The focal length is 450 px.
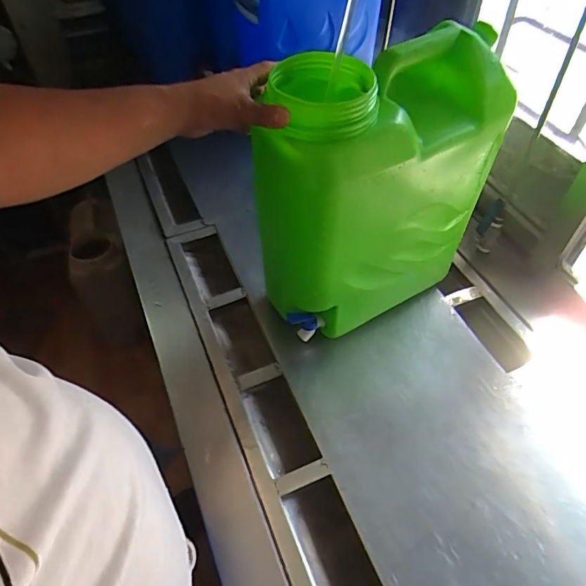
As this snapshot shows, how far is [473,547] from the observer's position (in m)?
0.569

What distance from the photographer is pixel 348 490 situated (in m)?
0.622

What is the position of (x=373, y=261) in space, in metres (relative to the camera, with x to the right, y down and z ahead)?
(0.110, -0.043, 0.616)

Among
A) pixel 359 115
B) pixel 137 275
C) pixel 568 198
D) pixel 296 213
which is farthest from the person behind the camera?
pixel 137 275

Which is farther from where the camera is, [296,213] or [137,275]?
[137,275]

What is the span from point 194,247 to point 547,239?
66.4 centimetres

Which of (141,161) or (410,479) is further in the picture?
(141,161)

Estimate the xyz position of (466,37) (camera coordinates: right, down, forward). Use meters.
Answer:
(0.206, -0.303, 0.537)

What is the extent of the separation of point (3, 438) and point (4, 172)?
0.717 feet

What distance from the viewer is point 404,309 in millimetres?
814

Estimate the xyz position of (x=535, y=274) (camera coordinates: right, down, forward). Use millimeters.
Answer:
(452, -35, 843)

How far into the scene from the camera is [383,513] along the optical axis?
60.2 cm

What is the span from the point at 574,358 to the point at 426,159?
485 millimetres

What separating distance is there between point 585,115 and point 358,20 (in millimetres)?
657

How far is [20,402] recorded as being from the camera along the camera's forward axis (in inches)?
10.10

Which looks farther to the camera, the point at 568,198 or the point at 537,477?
the point at 568,198

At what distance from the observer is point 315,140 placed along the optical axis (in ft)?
1.528

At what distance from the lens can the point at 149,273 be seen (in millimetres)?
863

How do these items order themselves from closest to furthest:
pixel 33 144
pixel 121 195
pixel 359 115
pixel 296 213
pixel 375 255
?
pixel 33 144
pixel 359 115
pixel 296 213
pixel 375 255
pixel 121 195

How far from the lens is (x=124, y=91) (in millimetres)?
416

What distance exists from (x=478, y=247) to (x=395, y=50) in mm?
489

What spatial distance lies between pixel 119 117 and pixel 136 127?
0.053 ft

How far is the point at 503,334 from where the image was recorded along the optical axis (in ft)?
2.541
